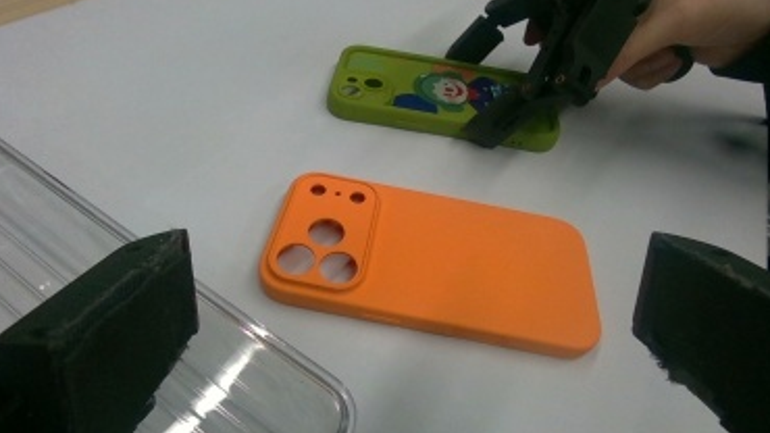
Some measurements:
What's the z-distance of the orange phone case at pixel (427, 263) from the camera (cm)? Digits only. 21.0
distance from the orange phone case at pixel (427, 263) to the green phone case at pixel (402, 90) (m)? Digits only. 0.140
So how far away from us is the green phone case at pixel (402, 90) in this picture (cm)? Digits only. 30.1
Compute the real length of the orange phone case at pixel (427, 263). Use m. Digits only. 0.152
